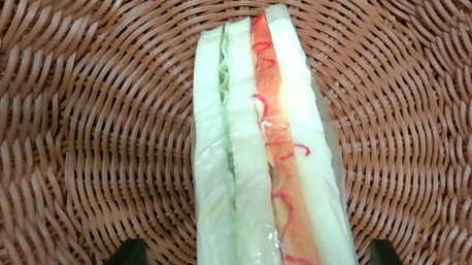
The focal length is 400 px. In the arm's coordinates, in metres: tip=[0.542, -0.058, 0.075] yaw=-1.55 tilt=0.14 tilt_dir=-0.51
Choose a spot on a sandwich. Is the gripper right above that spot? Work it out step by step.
Sandwich: pixel (268, 197)
Where the gripper would land: (261, 247)
Offset right in the image ≈ 0.003 m
Offset up in the image ≈ 0.029 m
Image right, in the arm's axes = (cos(yaw), sin(yaw)) = (cos(-1.55), sin(-1.55)) = (0.021, -1.000)
Image up, in the arm's axes = (-sin(yaw), cos(yaw)) = (1.000, 0.021)
Move = offset right × image right + offset up × image up = 0.003 × (0.021, -1.000) + 0.029 × (1.000, 0.021) = (0.029, -0.002) m
Goal = tip + move = (0.542, -0.058) + (0.029, -0.002) = (0.571, -0.060) m
Distance to move = √(0.029² + (-0.002)²) = 0.029 m
Lined up (within 0.02 m)? 0.029 ≥ 0.02, so no
